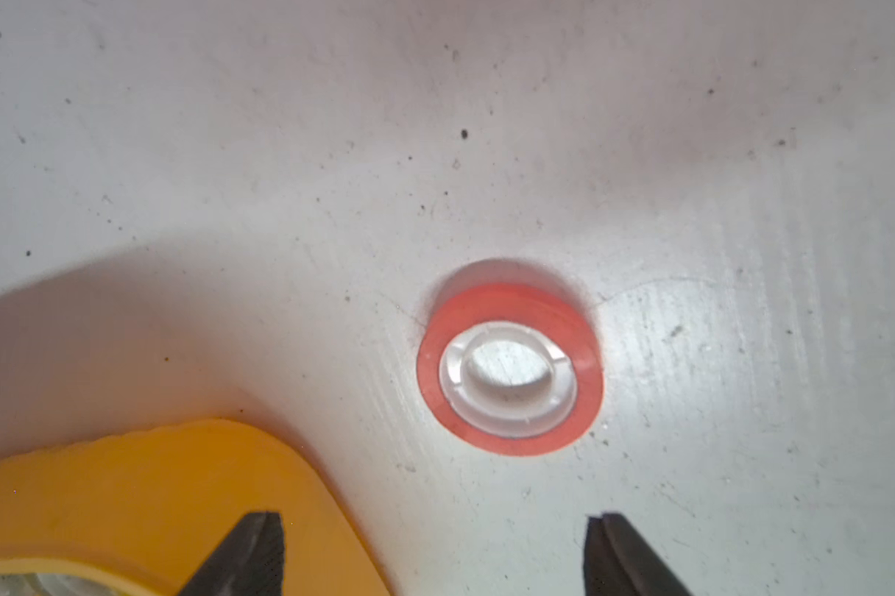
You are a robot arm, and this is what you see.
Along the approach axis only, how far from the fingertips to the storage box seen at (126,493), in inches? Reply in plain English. The axial distance from the jaws to the storage box seen at (126,493) is 1.7 in.
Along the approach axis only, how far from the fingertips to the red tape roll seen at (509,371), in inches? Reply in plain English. The axial distance from the jaws to the red tape roll seen at (509,371) is 2.2 in.
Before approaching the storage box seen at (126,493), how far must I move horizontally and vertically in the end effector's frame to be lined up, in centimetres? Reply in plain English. To line the gripper up with the storage box seen at (126,493) in its own frame, it should move 10.0 cm left and 4.0 cm down.
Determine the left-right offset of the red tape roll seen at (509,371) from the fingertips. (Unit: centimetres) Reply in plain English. To line the gripper up with the red tape roll seen at (509,371), it needs to move 1.8 cm right.
